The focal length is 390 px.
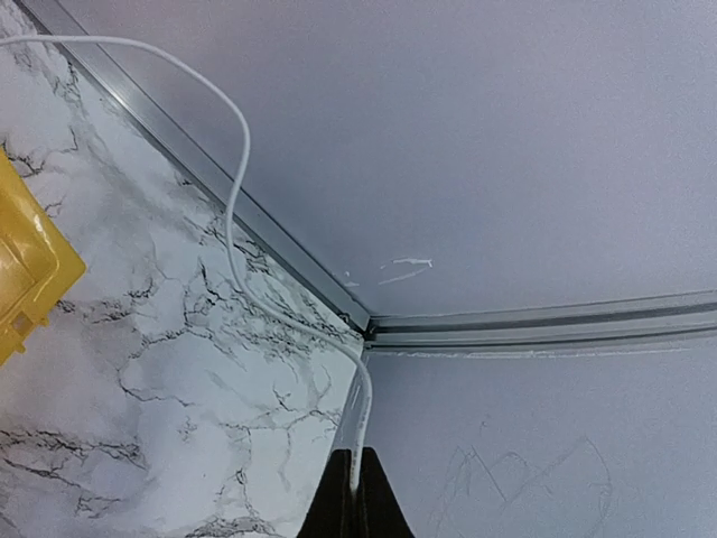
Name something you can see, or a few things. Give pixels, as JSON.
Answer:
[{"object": "white cable", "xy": [242, 168]}]

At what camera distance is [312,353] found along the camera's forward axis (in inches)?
12.97

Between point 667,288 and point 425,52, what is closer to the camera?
point 425,52

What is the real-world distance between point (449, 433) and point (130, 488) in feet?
0.904

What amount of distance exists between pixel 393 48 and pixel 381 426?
342 millimetres

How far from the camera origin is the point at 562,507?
23.5 centimetres

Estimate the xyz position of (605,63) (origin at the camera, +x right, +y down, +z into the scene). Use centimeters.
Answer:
(12.1, -9.6, 13.7)

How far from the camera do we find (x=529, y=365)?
32.9cm

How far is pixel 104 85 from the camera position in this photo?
202 mm

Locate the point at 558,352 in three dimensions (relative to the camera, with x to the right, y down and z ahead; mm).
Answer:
(195, 81, 318)

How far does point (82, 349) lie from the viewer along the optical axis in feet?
0.593

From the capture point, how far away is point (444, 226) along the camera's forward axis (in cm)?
27.3

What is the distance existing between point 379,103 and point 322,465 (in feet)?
0.981

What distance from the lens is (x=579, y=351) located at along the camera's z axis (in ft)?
1.002

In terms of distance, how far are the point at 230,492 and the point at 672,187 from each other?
36.1 centimetres

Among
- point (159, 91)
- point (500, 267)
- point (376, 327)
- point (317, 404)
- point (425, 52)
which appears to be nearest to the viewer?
point (425, 52)

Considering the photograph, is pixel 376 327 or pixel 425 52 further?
pixel 376 327

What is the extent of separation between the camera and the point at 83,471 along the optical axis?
0.164 meters
